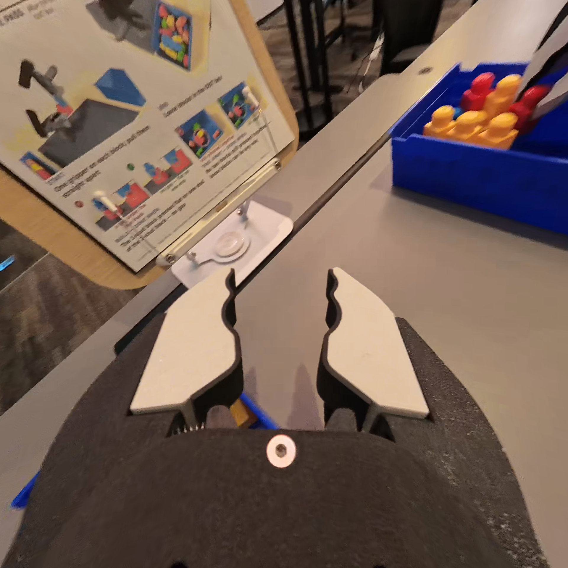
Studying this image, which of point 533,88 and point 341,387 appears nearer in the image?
point 341,387

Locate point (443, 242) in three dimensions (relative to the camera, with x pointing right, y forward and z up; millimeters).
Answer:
(239, 357, 62)

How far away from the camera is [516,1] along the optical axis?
0.74 metres

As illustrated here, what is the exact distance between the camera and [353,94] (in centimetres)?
203.9

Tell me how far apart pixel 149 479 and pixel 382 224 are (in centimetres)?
43.0

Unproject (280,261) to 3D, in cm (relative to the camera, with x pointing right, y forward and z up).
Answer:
(-0.7, 42.1, 3.9)

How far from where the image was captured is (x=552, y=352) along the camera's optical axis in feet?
0.84

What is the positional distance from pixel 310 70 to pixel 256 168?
2.55m

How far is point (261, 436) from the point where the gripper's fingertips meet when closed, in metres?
0.10

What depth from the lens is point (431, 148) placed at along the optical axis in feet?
1.11

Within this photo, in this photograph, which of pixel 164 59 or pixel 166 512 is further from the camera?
pixel 164 59

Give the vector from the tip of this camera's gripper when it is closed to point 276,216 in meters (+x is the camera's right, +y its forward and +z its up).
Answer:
(-0.014, 0.334, 0.127)

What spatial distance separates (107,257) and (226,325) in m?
0.25

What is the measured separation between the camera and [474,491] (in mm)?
48

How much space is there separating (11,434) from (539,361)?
742 mm

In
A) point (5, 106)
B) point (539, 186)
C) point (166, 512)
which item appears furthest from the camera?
point (539, 186)

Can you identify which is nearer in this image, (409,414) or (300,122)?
(409,414)

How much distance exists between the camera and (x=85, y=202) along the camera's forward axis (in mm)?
242

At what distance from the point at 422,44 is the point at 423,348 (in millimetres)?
1626

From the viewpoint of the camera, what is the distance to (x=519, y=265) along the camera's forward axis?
1.024 feet

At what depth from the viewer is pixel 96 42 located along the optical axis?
8.47 inches

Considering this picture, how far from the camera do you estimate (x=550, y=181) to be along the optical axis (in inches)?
10.95

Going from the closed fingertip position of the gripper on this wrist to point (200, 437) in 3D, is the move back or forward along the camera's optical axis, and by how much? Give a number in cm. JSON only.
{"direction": "back", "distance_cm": 9.3}

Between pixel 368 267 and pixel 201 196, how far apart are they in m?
0.26

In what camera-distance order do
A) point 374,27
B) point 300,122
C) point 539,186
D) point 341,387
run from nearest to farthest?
point 341,387
point 539,186
point 300,122
point 374,27

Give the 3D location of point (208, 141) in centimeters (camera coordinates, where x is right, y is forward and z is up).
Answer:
(-9.1, 28.7, 17.1)

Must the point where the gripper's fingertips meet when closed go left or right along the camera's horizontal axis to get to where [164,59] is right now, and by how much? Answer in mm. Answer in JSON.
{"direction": "left", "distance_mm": 122}
